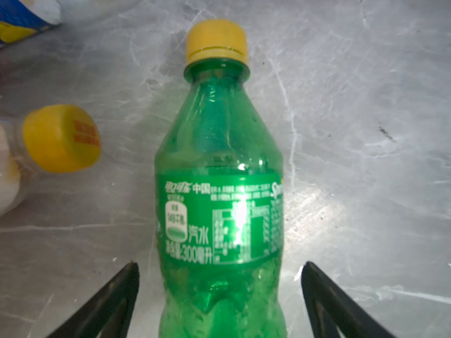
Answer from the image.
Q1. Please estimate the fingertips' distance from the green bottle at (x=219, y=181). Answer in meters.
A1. Something like 0.054 m.

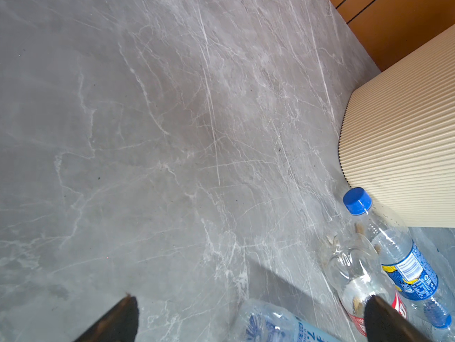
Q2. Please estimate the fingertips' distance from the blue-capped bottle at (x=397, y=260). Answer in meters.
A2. Something like 0.288 m.

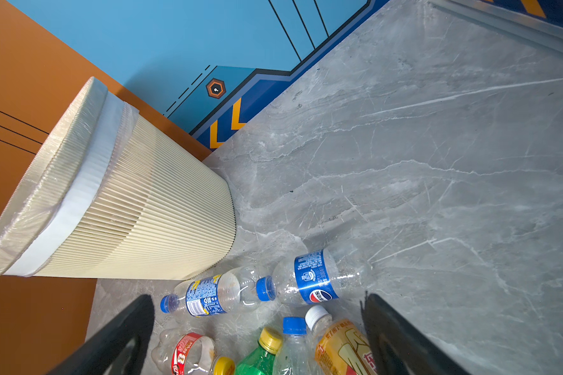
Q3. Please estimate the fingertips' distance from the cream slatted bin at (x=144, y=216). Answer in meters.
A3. Something like 0.244 m.

